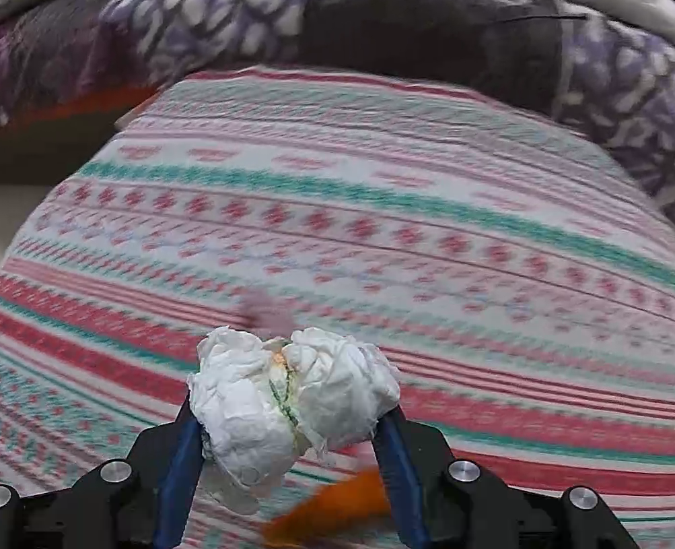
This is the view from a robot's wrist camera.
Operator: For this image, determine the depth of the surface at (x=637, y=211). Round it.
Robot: 11 inches
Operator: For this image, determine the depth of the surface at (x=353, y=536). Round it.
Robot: 7 inches
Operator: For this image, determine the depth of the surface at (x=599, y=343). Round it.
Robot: 9 inches
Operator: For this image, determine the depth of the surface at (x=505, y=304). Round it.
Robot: 9 inches
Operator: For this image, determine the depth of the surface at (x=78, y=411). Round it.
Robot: 8 inches
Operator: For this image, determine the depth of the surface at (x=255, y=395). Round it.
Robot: 4 inches
